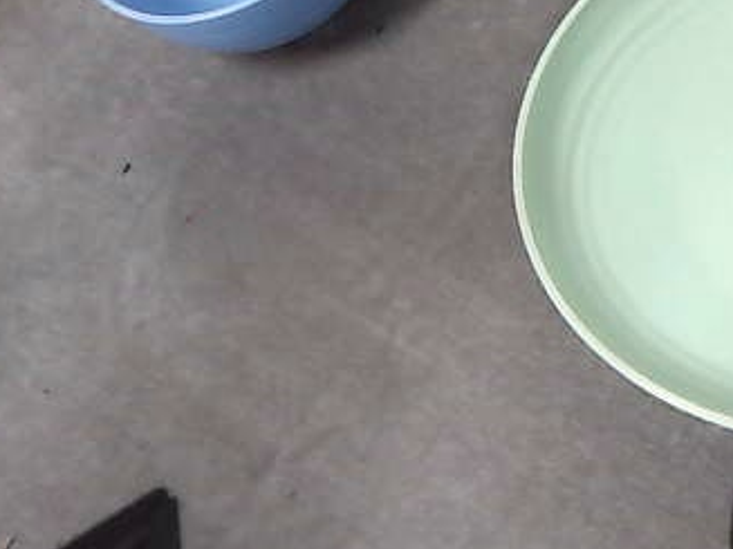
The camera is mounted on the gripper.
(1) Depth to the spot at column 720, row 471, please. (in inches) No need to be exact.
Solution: Around 12 inches
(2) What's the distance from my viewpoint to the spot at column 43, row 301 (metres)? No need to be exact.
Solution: Around 0.42 metres
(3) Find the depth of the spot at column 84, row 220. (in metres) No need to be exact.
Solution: Around 0.43 metres
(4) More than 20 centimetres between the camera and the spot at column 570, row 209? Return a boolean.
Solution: True
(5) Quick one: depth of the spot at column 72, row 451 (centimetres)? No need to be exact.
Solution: Around 39 centimetres
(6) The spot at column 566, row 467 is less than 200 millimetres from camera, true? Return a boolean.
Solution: False
